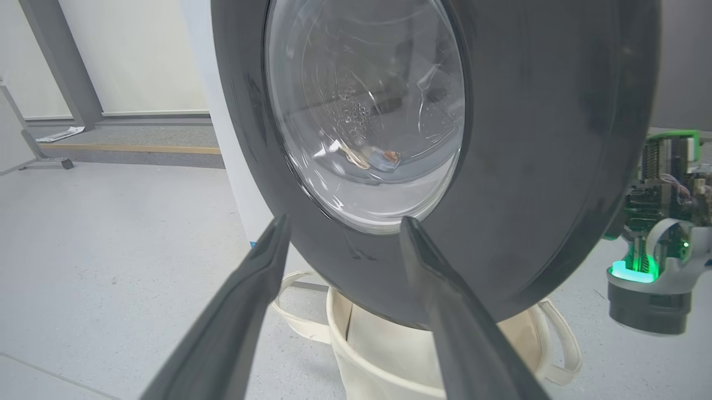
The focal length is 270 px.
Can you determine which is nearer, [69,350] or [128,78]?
[69,350]

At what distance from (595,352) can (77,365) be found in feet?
3.545

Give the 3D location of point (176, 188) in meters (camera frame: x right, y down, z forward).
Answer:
(-0.807, -0.026, 1.218)

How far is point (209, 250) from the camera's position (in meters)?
0.849

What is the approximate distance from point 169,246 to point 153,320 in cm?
29.5

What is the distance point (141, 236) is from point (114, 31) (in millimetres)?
1293

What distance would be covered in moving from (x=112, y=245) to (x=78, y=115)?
4.412ft

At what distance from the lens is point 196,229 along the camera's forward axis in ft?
3.120

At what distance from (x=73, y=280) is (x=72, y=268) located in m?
0.070

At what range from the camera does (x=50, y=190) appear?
125.0cm

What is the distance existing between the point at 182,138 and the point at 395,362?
1.513 metres

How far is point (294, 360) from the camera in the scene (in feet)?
1.781

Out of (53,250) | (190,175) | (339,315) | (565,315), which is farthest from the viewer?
(190,175)

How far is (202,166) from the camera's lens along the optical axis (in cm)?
138.5

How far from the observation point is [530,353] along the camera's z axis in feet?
1.128

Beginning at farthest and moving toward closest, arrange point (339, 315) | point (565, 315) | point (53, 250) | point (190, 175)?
point (190, 175) > point (53, 250) > point (565, 315) > point (339, 315)

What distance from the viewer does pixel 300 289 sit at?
2.267ft

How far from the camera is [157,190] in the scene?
120.9 centimetres

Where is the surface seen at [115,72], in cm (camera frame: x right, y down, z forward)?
(-142.4, -72.7, 155.4)

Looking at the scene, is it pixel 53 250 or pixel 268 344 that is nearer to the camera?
pixel 268 344

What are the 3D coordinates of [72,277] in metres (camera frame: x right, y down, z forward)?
(-0.834, 0.247, 0.762)

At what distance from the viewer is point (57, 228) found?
0.989 meters

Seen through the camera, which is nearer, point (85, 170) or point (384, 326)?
point (384, 326)
